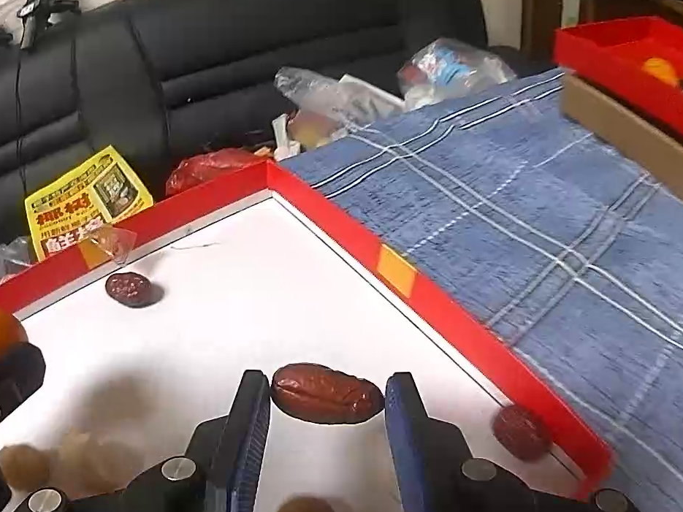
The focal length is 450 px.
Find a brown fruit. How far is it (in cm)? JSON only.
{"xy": [308, 391], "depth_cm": 11.7}
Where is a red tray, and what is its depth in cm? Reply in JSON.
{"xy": [584, 51], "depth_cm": 32.5}
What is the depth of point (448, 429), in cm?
9.0
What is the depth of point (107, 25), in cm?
85.8
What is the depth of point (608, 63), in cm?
30.8
